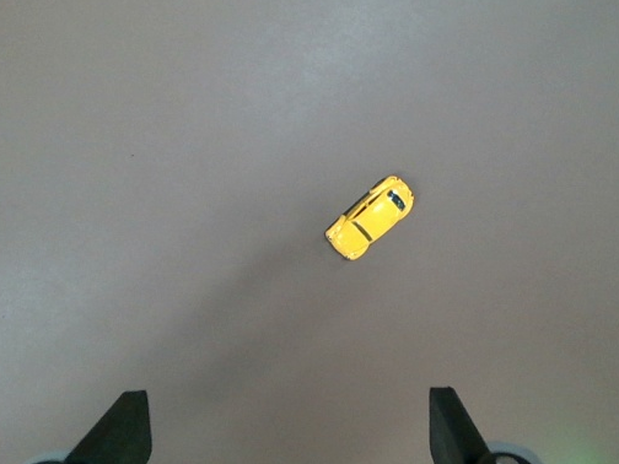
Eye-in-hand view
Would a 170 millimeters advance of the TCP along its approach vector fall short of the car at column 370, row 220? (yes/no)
Yes.

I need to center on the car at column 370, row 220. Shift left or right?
Right.

